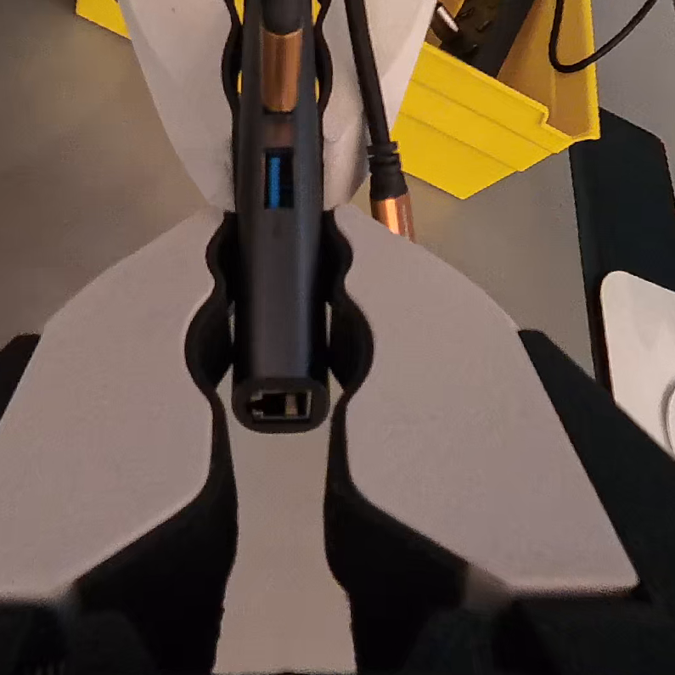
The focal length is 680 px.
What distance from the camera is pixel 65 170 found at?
1.045ft

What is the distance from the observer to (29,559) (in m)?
0.068

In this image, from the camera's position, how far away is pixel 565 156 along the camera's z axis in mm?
528

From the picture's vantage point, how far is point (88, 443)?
0.259 ft

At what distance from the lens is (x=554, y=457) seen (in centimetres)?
8.1

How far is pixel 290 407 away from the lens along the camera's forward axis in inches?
4.20

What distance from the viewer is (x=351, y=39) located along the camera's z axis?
0.454ft

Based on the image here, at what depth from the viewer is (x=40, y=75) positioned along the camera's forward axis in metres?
0.325
